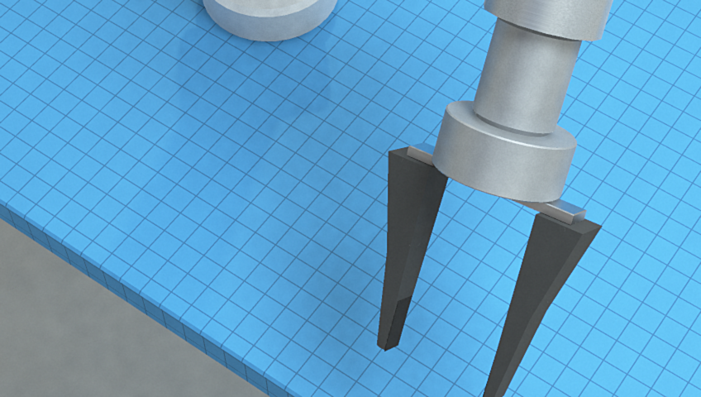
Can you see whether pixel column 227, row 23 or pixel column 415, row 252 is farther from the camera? pixel column 227, row 23
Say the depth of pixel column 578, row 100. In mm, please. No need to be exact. 977
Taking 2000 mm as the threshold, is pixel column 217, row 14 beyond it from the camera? Nope.
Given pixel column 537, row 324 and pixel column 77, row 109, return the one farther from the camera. pixel column 77, row 109
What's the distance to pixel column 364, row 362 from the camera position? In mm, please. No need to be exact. 864
